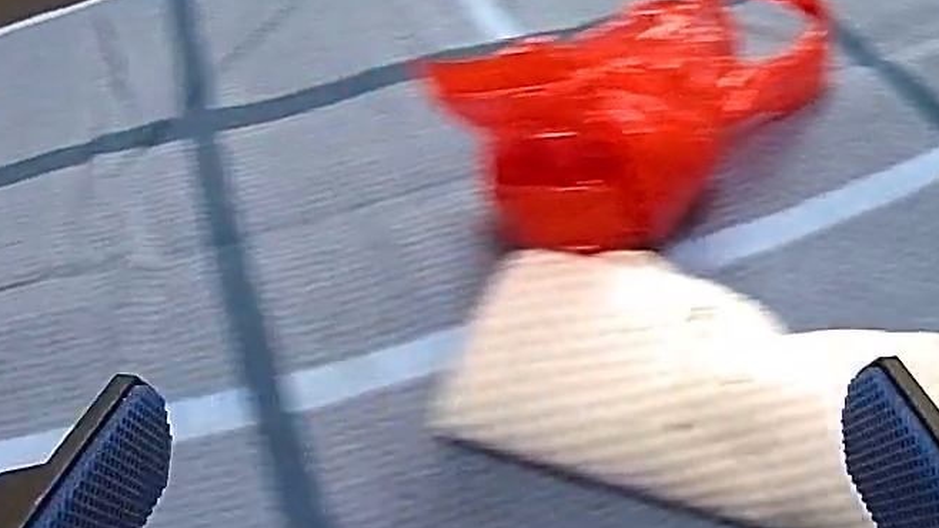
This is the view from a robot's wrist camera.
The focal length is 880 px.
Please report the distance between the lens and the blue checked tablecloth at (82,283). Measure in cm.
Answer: 21.6
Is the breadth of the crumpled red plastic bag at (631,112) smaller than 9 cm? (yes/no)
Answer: yes
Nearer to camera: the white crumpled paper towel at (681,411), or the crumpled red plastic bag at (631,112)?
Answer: white crumpled paper towel
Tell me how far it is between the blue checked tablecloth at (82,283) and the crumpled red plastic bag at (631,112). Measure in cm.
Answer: 15.0
